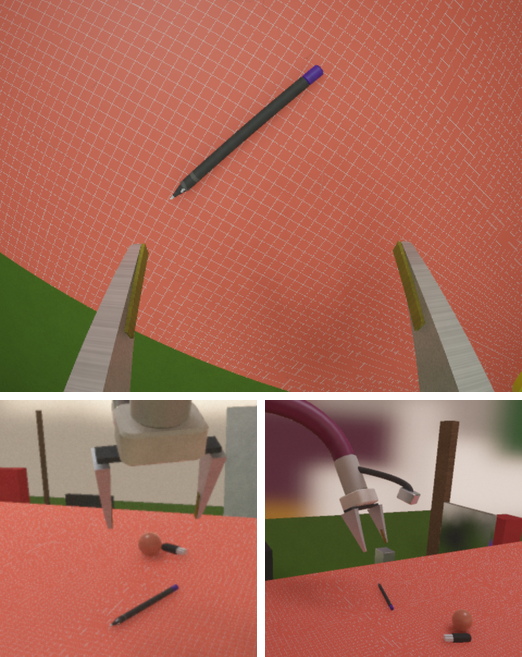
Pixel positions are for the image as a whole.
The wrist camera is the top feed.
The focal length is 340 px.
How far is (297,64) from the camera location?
8.11 inches

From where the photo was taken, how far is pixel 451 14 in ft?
0.657

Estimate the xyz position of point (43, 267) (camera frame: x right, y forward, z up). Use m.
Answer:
(-0.176, 0.234, -0.058)

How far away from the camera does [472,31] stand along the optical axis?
0.205 metres

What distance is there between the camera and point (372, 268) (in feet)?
0.848

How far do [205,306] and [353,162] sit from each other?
0.156 metres

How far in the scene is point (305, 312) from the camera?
26.6cm

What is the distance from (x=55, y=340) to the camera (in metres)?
1.301

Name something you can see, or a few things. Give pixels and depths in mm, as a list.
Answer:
- pen (249, 129): 208 mm

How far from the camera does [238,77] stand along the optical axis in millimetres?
206

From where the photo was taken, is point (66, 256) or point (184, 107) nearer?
point (184, 107)

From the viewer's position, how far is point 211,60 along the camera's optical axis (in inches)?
7.89

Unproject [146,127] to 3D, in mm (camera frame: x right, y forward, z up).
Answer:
(-74, 210, 45)

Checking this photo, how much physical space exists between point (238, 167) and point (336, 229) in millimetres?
85

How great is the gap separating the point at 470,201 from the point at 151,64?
10.45 inches

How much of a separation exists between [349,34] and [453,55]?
0.281ft

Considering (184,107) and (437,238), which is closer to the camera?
(184,107)
